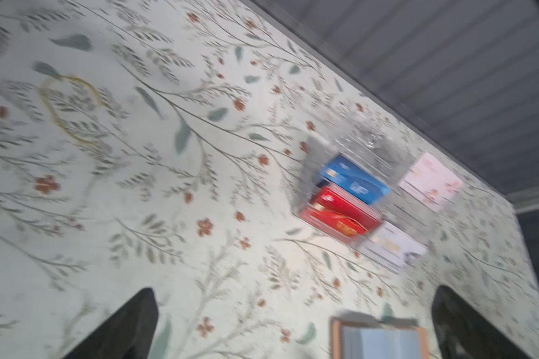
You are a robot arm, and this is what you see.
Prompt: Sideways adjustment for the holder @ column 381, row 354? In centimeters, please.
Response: Right: 10.0 centimeters

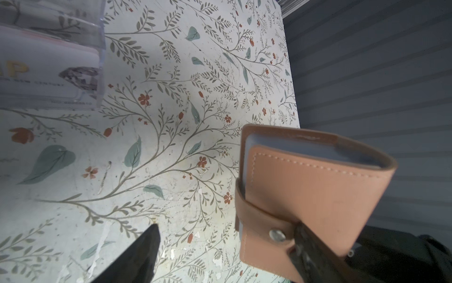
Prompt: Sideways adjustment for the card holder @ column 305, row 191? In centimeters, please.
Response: Right: 4.3 centimeters

